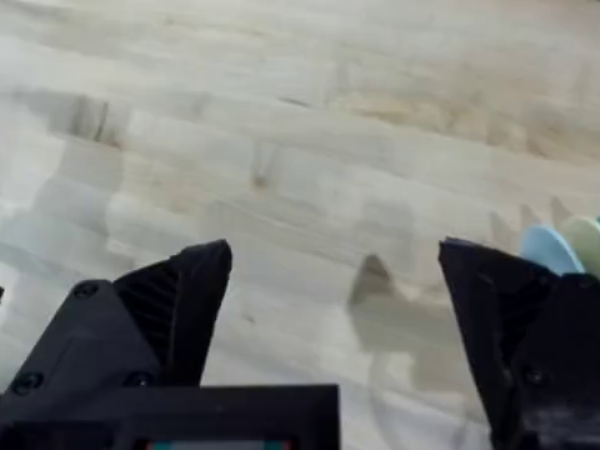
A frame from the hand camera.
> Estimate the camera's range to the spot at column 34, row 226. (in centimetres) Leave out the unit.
52.6
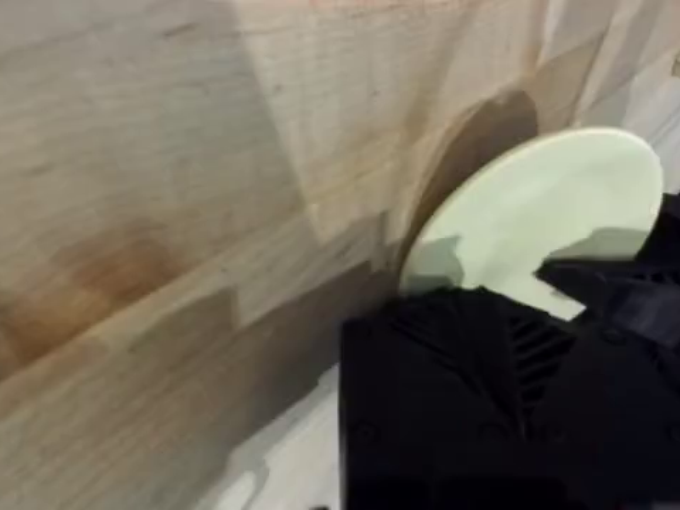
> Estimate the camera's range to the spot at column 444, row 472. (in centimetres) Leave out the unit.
10.4
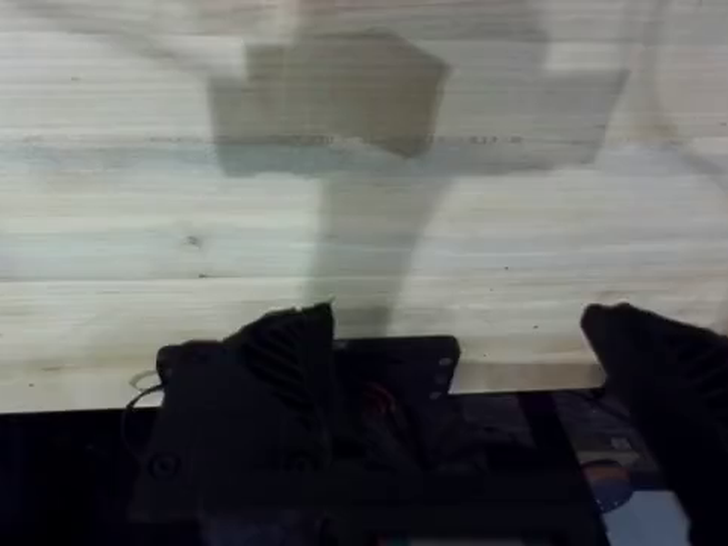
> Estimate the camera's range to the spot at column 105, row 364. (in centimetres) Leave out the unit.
35.9
